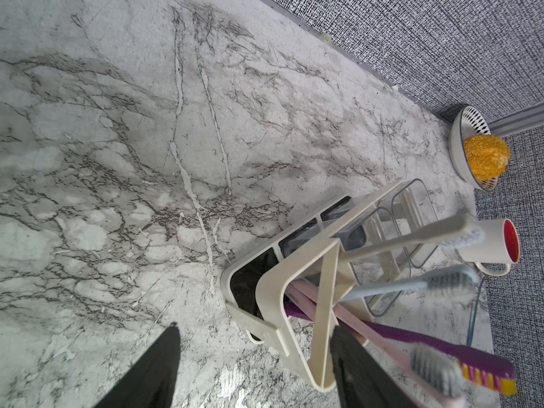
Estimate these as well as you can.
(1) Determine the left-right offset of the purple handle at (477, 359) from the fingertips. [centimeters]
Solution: 13.9 cm right, approximately.
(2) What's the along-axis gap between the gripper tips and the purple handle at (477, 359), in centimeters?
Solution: 2.3 cm more.
